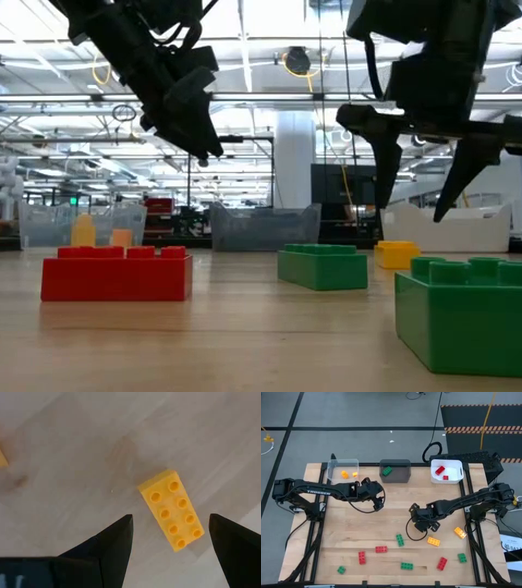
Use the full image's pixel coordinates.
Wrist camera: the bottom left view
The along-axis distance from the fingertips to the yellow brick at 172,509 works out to 3 centimetres.
